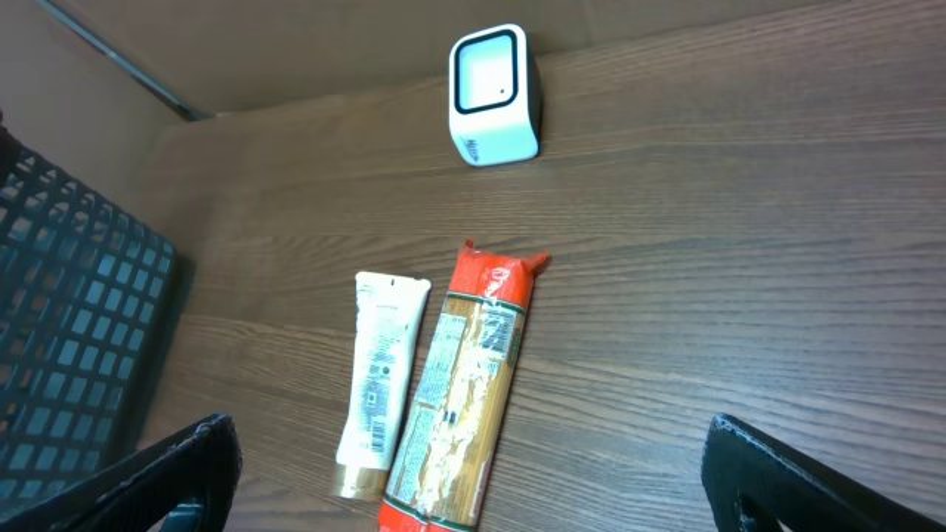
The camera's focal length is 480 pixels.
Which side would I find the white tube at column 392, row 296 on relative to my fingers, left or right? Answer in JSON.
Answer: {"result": "left"}
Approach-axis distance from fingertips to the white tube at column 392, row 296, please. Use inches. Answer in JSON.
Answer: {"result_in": 13.4}
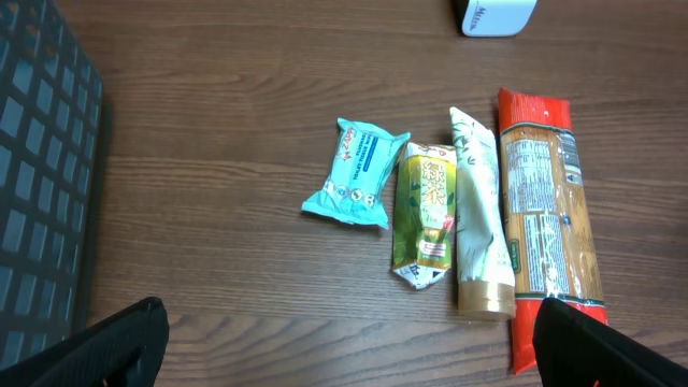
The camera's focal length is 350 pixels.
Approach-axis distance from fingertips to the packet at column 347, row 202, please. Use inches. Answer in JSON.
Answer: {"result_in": 9.2}
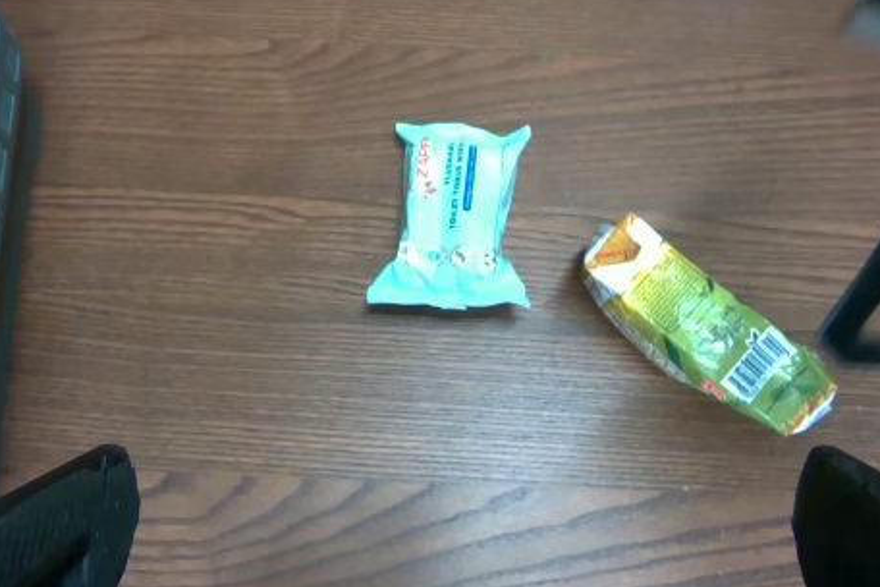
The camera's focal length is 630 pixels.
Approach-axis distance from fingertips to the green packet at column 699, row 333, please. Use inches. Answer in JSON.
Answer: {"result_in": 7.5}
